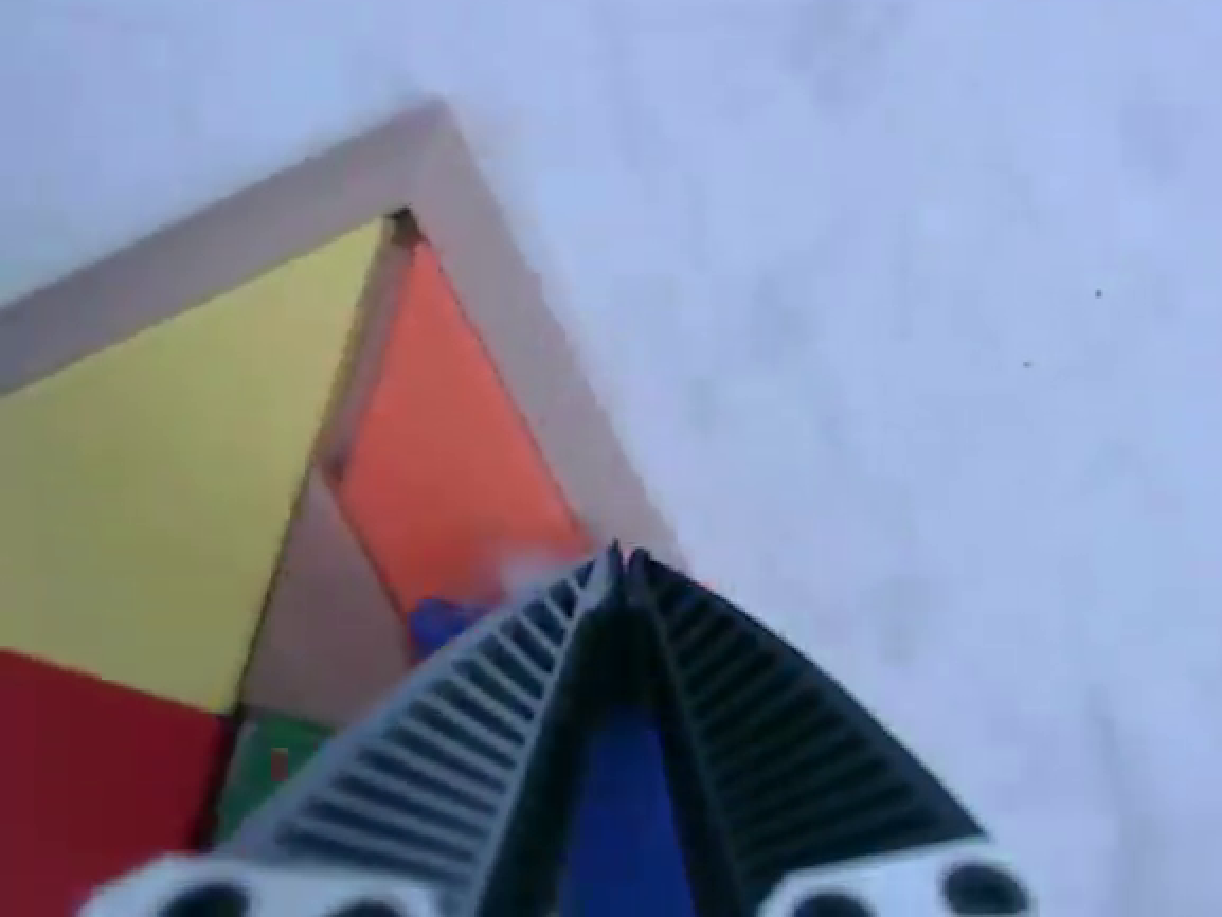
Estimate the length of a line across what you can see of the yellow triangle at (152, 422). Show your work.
Real span ~ 3.5 cm
Edge pixels: (32, 383), (304, 472)
Apparent span = sqrt((304 - 32)**2 + (472 - 383)**2) = 286 px
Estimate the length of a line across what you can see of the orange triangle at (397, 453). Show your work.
Real span ~ 2.5 cm
Edge pixels: (335, 487), (510, 392)
Apparent span = sqrt((510 - 335)**2 + (487 - 392)**2) = 199 px
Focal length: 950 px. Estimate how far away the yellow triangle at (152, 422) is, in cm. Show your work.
Depth = focal length * real span / apparent span = 950 * 3.5 / 286 = 11.6 cm
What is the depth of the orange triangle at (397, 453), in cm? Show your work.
Depth = focal length * real span / apparent span = 950 * 2.5 / 199 = 11.9 cm
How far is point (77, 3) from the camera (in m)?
0.12
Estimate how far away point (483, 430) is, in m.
0.12
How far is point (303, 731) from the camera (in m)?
0.13
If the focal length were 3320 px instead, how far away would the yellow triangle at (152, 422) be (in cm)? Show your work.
Depth = focal length * real span / apparent span = 3320 * 3.5 / 286 = 40.6 cm
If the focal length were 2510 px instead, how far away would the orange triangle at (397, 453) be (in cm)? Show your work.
Depth = focal length * real span / apparent span = 2510 * 2.5 / 199 = 31.5 cm
